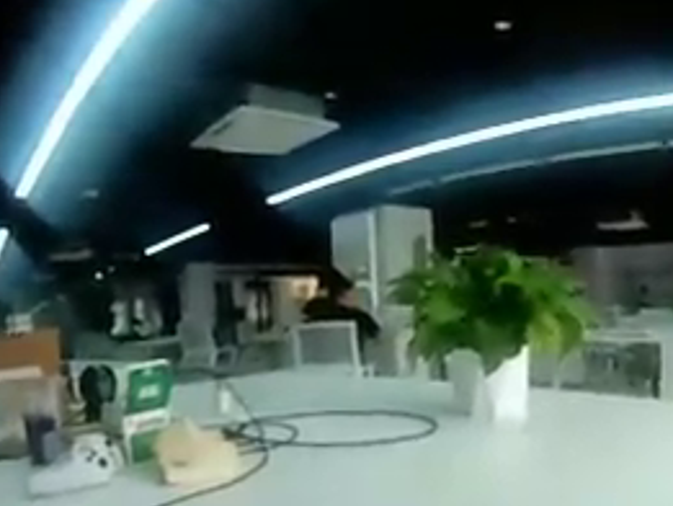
Of the green plant @ (493, 316) and the point at (377, 484), which sits deeper in the scene? Reply in plain English. -> The green plant @ (493, 316).
camera to the point at (248, 499) distance pls
Reply in plain English. -> Around 0.59 meters.
I'd like to know the distance between the point at (248, 499) and the green plant @ (493, 316). Reply in plain English. -> It comes to 0.49 meters.
